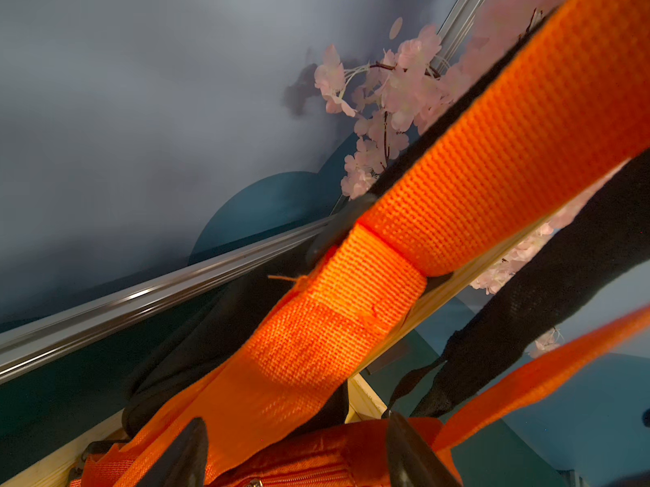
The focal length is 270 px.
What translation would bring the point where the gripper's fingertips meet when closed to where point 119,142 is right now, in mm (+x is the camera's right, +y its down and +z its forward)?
(-161, -134, 123)

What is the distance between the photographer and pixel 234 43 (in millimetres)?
237

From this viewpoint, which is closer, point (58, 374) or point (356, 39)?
point (58, 374)

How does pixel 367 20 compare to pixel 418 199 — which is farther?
pixel 367 20

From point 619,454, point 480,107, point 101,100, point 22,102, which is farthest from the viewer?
point 619,454

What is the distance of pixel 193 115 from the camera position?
0.250 metres

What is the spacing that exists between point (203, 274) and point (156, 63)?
0.850 ft

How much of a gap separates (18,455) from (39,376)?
70 millimetres

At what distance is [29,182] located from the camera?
18.1cm

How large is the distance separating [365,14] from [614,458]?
860mm

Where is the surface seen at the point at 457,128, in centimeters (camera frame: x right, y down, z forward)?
(3.3, -2.7, 7.4)

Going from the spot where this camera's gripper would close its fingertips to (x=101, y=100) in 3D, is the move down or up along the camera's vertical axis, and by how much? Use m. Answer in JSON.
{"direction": "up", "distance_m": 0.152}

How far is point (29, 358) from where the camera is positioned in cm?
23.1

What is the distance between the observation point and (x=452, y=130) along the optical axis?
0.245 ft

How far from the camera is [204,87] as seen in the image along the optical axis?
0.792ft

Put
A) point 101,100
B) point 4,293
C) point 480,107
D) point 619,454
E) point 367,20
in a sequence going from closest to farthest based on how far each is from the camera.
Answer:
point 480,107, point 101,100, point 4,293, point 367,20, point 619,454

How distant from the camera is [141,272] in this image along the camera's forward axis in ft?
1.097

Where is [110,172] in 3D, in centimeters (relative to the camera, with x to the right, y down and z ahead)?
(-18.8, -5.8, 22.3)

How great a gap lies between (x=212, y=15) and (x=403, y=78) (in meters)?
0.196

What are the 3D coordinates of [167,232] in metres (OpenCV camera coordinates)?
(-0.199, -0.012, 0.326)

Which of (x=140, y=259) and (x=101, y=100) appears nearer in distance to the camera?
(x=101, y=100)

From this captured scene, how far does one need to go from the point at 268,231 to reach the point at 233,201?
0.471 feet

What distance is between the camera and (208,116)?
264mm

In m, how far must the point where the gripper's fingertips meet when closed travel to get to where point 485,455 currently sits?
0.590

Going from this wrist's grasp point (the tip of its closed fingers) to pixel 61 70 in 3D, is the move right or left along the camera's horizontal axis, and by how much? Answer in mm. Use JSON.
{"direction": "left", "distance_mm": 155}

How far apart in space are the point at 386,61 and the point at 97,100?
0.279 m

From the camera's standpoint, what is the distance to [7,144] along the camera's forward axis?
0.524 ft
